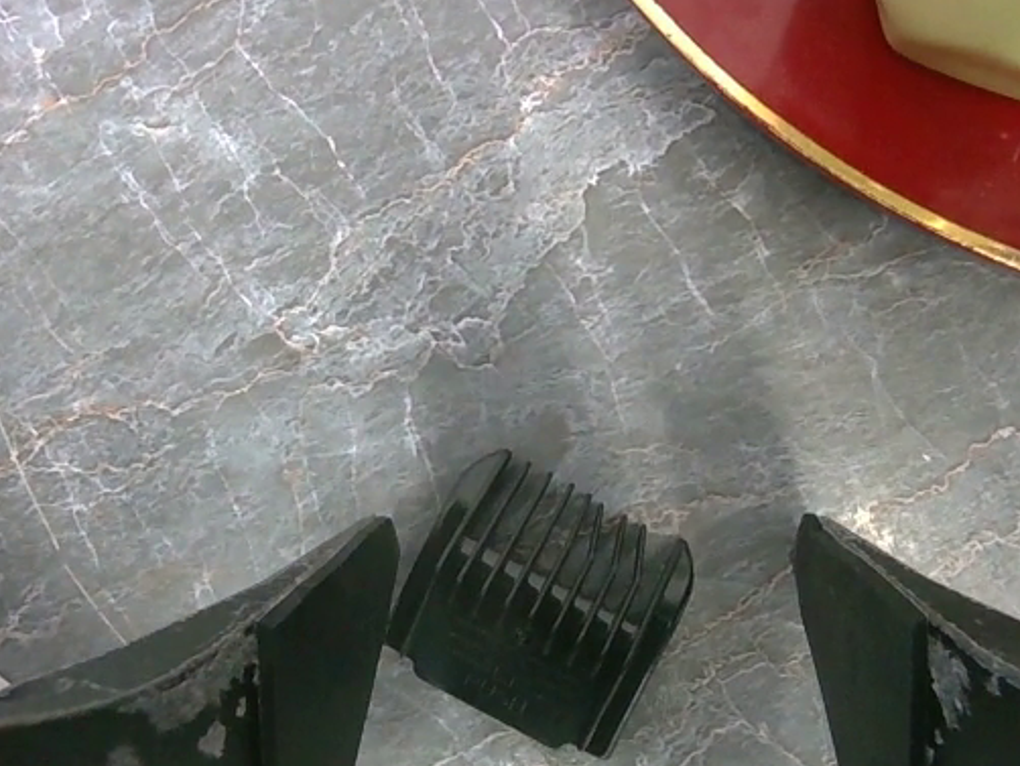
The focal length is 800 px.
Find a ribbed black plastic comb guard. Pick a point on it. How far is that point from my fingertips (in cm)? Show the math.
Where the fingertips would meet: pixel (595, 539), depth ≈ 14.9 cm
Ribbed black plastic comb guard: pixel (551, 598), depth ≈ 14.4 cm
Ahead = object depth − fingertip depth = 14.4 − 14.9 = -0.5 cm
Right of the fingertips ≈ -0.8 cm
Down from the fingertips ≈ 1.0 cm
Total distance = √(ahead² + right² + down²) = √((-0.5)² + (-0.8)² + 1.0²) = 1.4 cm
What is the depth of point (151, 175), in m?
0.163
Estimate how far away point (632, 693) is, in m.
0.146
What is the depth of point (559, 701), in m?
0.145
